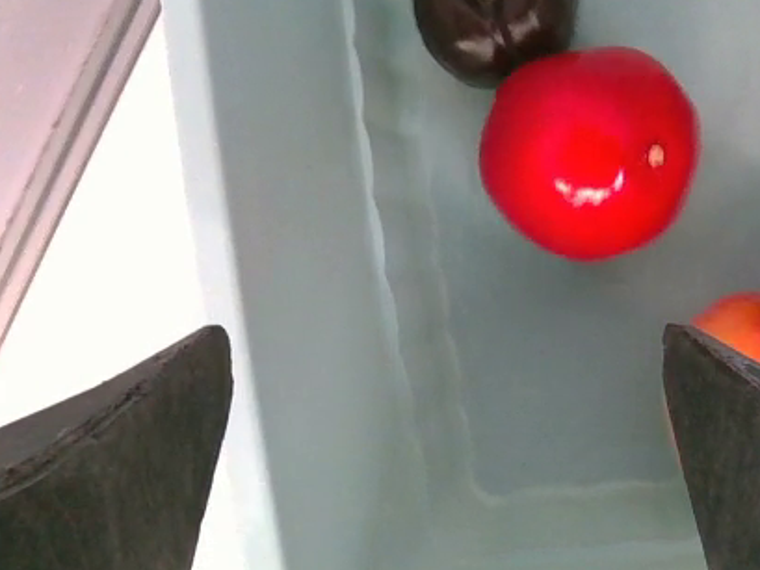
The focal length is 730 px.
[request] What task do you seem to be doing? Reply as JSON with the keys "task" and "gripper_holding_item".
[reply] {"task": "reaching into a container to pick up a produce item", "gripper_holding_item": false}
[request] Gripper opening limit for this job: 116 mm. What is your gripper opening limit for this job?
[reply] The gripper opening limit for this job is 116 mm.
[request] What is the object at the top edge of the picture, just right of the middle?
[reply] It is a shiny, very dark purple-brown item that looks like an eggplant, partly cut off by the frame.
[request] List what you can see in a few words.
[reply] Gripper fingers, pale bin, red fruit, dark purple item, orange-red item
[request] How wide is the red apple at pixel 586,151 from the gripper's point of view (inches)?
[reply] 3.0
